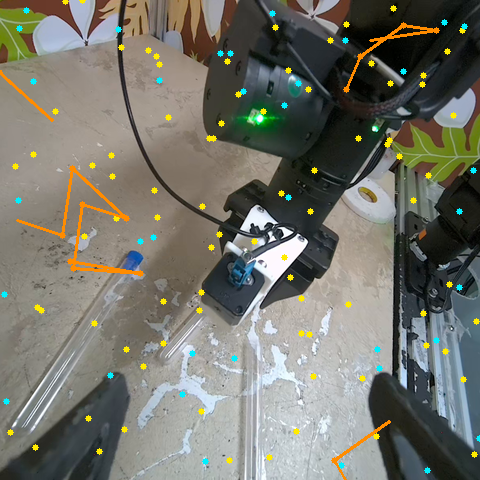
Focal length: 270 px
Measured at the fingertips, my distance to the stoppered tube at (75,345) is 208 millimetres.
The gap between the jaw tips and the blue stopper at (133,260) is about 226 millimetres.
